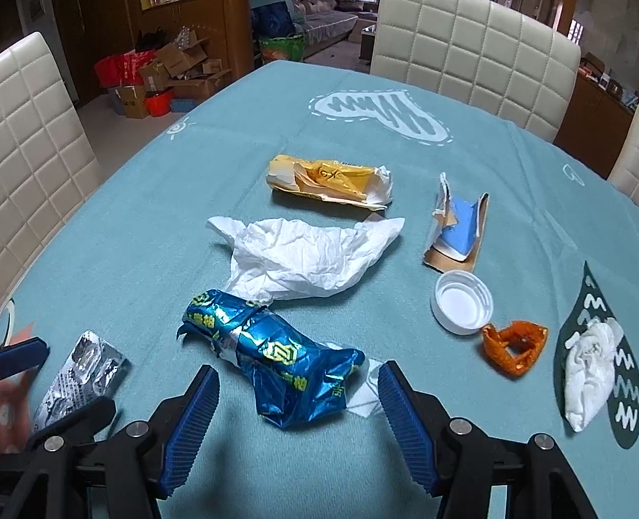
(1) If you measured from the camera, how much farther would the point at (376, 201) be than the point at (232, 248), in cm? Round it. Say it as you would aloud.
Solution: Three centimetres.
(2) If you measured from the camera, how much farther would the point at (331, 29) be than the point at (350, 460), in cm? Round it. Say it as you would aloud.
Solution: Two hundred seventy-nine centimetres.
(3) If you measured from the camera, how much farther would the point at (366, 89) be than the point at (558, 356), in cm? Round it. Say it as you would aloud.
Solution: Twenty-two centimetres.
(4) Depth reading at the point at (48, 164), in cm? Round it. Say it as you would aloud.
Solution: Thirty-eight centimetres.
(5) What is the true 3D distance from the point at (350, 460) to the point at (376, 201), in cm? Round it. Say it as you would aloud.
Solution: Seventeen centimetres.
(6) Checking: how far is the point at (331, 29) from the point at (48, 164), in cm? Round it. Say it as you would aloud.
Solution: Three hundred sixty-seven centimetres.
